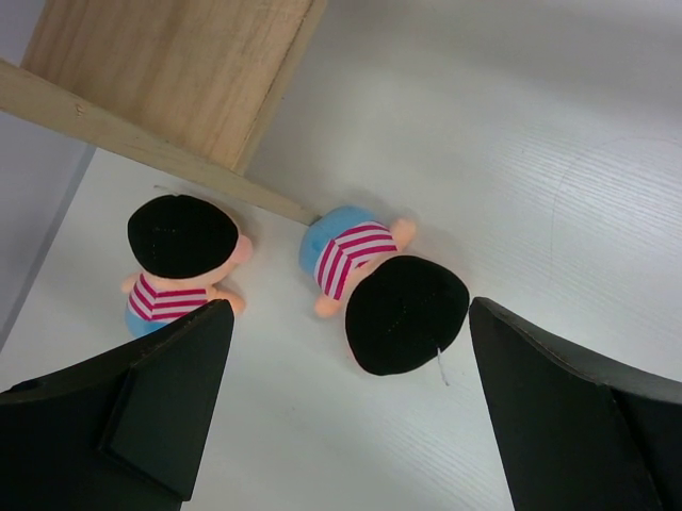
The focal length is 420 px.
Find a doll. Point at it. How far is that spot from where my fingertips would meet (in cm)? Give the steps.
Where the fingertips would meet: pixel (349, 309), depth ≈ 14.9 cm
Doll: pixel (406, 303), depth ≈ 34.6 cm
Ahead = object depth - fingertip depth = 34.6 - 14.9 = 19.7 cm
Right of the fingertips ≈ 4.9 cm
Down from the fingertips ≈ 2.1 cm
Straight-line distance = √(ahead² + right² + down²) = √(19.7² + 4.9² + 2.1²) = 20.4 cm
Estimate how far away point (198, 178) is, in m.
0.230
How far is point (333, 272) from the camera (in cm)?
38.2
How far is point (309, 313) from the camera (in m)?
0.459
